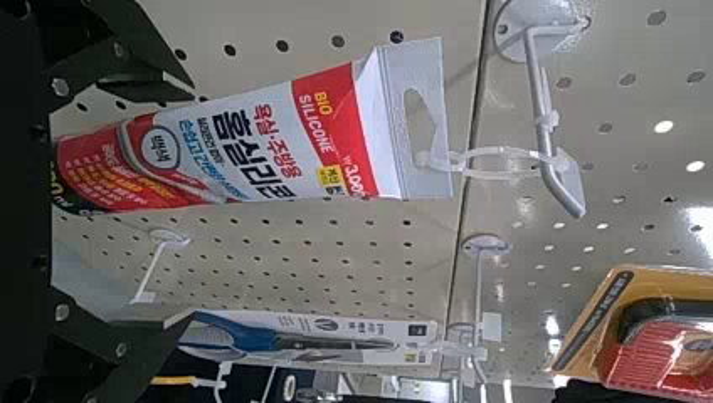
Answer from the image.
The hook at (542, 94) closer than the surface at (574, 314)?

yes

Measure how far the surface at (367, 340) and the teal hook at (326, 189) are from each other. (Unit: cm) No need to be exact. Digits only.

not in frame

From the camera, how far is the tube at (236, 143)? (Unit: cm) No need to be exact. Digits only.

12

